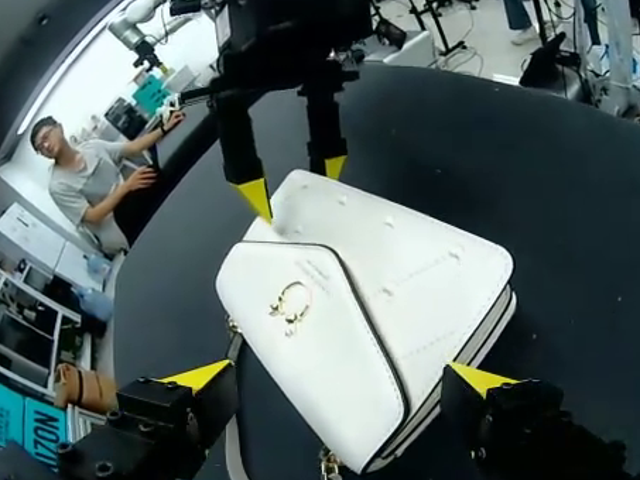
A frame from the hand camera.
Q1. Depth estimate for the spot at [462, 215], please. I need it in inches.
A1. Around 8 inches.

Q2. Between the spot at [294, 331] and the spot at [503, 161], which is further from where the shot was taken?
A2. The spot at [503, 161] sits farther back.

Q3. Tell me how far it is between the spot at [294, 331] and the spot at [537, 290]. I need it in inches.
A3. Close to 6 inches.

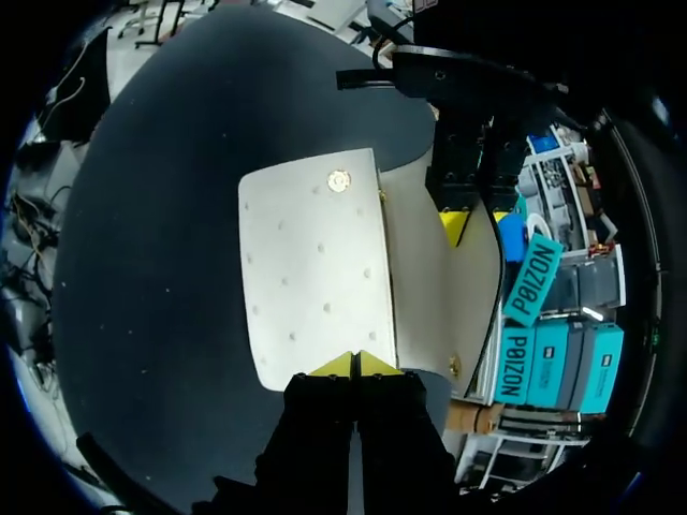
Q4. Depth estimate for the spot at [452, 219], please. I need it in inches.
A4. Around 5 inches.

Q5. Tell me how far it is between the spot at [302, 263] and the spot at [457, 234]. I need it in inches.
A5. Close to 5 inches.

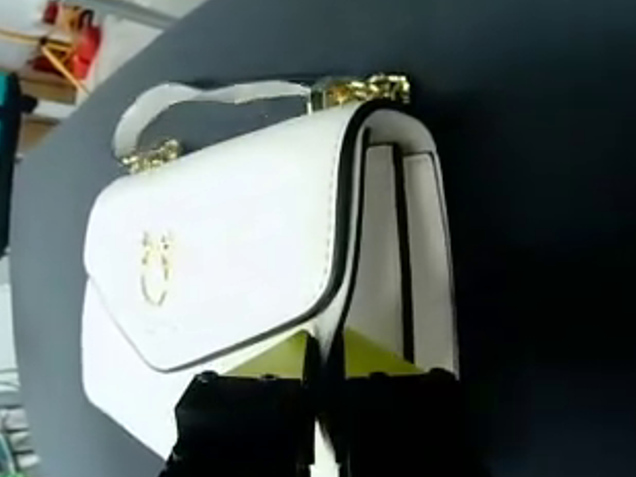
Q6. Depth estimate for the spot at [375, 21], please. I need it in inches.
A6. Around 6 inches.

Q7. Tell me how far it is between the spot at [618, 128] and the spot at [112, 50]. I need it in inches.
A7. Close to 117 inches.

